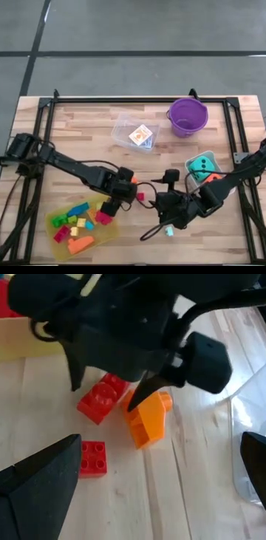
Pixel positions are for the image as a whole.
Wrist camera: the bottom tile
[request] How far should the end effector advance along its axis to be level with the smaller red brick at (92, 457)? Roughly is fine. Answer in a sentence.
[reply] Depth-wise, along the approach, the smaller red brick at (92, 457) lies in front of the fingers by 10 cm.
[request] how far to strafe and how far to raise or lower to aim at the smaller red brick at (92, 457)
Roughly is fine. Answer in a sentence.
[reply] To face the smaller red brick at (92, 457) head-on, the hand should translate 6 cm left and 7 cm down.
